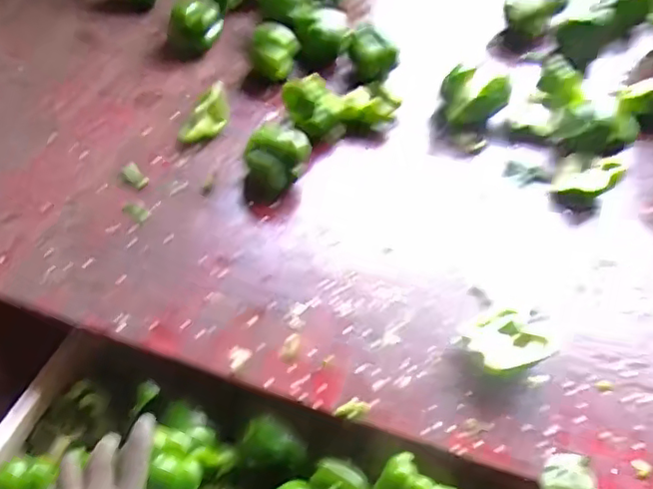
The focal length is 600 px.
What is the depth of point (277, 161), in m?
0.678
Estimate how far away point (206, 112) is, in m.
0.777
